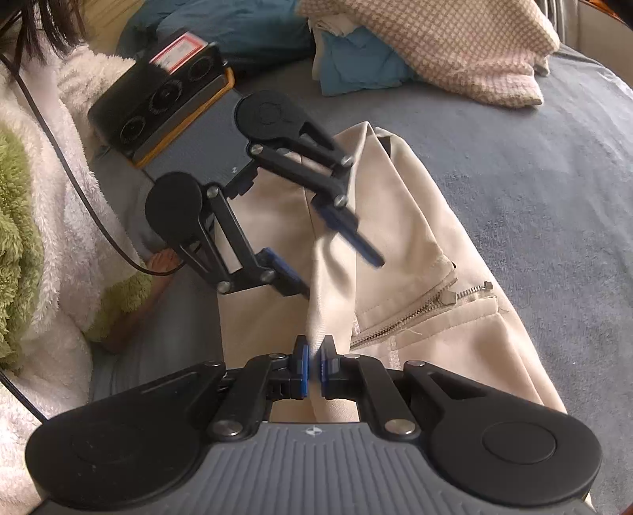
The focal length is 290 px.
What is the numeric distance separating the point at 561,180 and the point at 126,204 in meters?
0.746

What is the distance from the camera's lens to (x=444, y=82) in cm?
36.5

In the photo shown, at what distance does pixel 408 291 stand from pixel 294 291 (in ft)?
0.262

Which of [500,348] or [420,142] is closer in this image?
[500,348]

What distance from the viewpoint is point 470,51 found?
333mm

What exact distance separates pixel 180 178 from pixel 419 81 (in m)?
0.452

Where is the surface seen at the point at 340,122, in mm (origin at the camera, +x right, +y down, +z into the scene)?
(38, -222, 396)

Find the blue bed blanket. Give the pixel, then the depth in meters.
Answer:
(554,178), 0.240 meters

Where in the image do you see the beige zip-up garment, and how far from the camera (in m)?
(400, 238), 0.221 m

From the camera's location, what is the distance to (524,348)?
0.166m

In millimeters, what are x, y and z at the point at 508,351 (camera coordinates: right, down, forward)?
(128, 52, 160)

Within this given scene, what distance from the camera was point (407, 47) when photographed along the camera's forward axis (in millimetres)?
345

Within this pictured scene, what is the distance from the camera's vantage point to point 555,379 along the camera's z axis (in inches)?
6.24

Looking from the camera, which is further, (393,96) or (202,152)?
(393,96)

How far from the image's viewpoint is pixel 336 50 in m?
0.409

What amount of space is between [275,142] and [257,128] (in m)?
0.016

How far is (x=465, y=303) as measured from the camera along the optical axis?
184 millimetres

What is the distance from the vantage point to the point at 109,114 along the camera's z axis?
0.118 metres

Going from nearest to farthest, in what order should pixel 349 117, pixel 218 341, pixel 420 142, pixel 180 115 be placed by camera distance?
1. pixel 180 115
2. pixel 218 341
3. pixel 420 142
4. pixel 349 117
